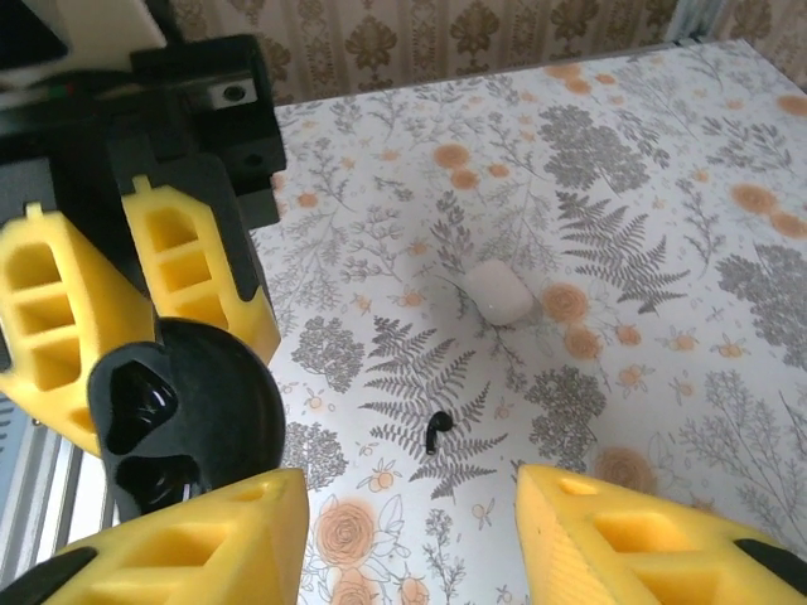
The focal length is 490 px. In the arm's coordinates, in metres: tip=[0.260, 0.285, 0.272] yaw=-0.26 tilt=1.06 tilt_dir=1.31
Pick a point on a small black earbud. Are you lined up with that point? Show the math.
Small black earbud: pixel (441, 422)
Spot straight below the gripper: (418, 603)
Error right in the picture: about 0.021 m
Error up in the picture: about 0.113 m
Picture right, in the arm's axes = (cos(yaw), sin(yaw)) = (cos(-0.26), sin(-0.26)) = (0.966, -0.257)
Picture up, in the arm's axes = (-sin(yaw), cos(yaw)) = (0.257, 0.966)
Move = error right * picture right + error up * picture up = 0.021 * (0.966, -0.257) + 0.113 * (0.257, 0.966) = (0.049, 0.104) m
Target = tip + move = (0.260, 0.285) + (0.049, 0.104) = (0.309, 0.389) m
Distance to move = sqrt(0.049^2 + 0.104^2) = 0.115 m
Lined up (within 0.02 m)? 0.115 >= 0.02, so no
